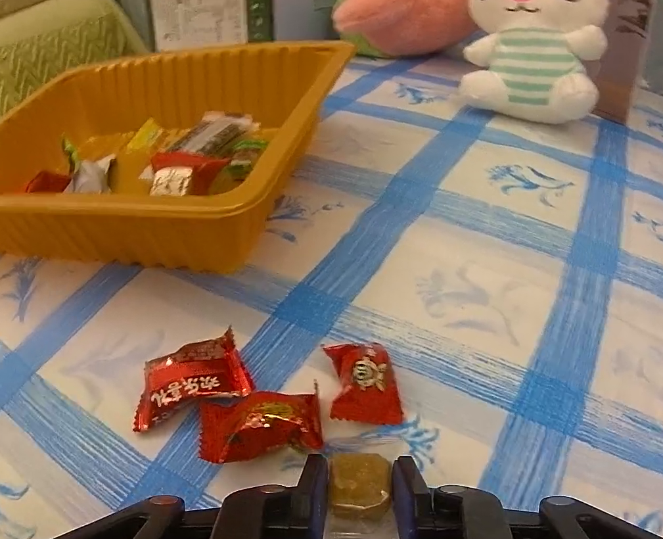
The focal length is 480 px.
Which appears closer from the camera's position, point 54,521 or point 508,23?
point 54,521

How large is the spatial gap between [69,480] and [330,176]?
234mm

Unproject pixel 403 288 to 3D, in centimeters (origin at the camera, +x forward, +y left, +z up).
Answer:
(23.8, -3.5, -0.9)

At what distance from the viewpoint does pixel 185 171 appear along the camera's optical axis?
26.1 cm

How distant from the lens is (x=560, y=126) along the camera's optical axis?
14.99 inches

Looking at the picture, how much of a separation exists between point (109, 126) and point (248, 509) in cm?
40.4

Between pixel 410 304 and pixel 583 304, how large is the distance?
8.9 centimetres

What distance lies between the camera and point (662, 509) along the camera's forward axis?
0.14 meters

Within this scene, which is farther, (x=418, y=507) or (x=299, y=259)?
(x=299, y=259)

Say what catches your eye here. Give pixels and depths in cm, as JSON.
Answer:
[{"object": "white rabbit toy", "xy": [531, 20], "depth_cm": 33.5}, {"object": "tablecloth", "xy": [558, 289], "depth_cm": 23.1}, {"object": "pink plush", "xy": [399, 6], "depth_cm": 44.7}]

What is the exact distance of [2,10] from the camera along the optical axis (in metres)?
1.00

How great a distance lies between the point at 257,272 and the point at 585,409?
0.17 meters

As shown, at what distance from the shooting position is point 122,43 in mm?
1210

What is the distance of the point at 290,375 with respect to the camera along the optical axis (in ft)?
0.66

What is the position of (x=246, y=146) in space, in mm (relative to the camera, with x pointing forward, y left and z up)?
(322, 57, 84)

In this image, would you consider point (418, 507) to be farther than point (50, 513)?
No

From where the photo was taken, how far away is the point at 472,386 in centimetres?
19.2

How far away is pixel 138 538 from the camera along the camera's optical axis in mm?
68
